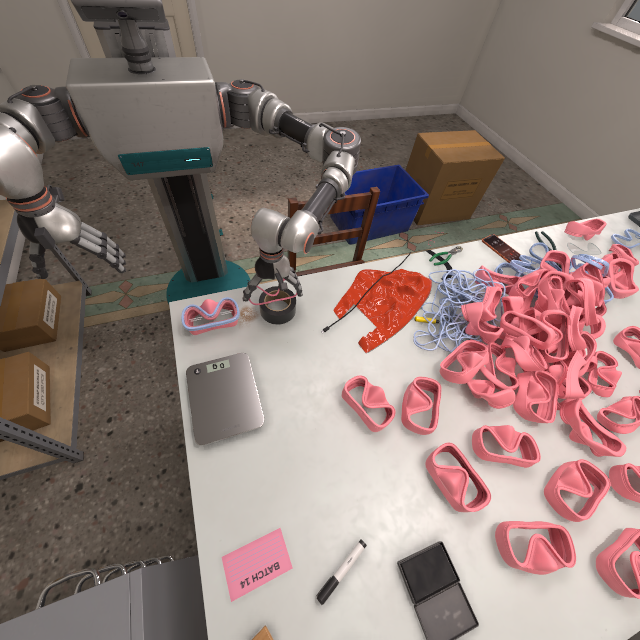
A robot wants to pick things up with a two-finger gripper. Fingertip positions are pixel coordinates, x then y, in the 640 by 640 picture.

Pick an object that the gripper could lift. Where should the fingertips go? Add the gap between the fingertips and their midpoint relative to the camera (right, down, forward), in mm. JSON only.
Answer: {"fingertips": [[335, 561], [350, 580]], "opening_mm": 42, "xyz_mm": [47, 517, 648]}

